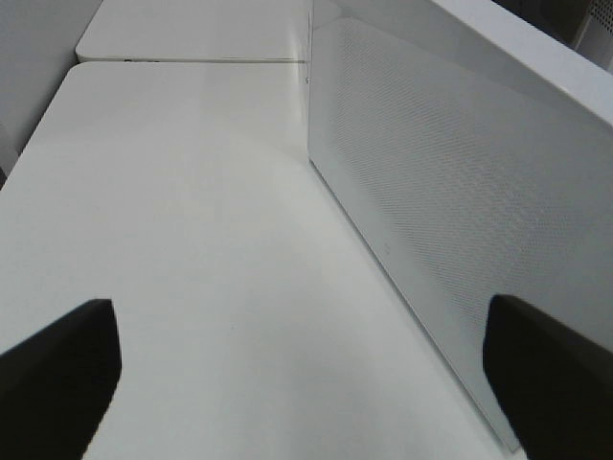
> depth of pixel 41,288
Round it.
~17 inches
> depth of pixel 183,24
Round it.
~31 inches
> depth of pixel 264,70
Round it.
~27 inches
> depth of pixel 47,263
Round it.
~18 inches
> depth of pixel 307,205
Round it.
~20 inches
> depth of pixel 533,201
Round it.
~10 inches
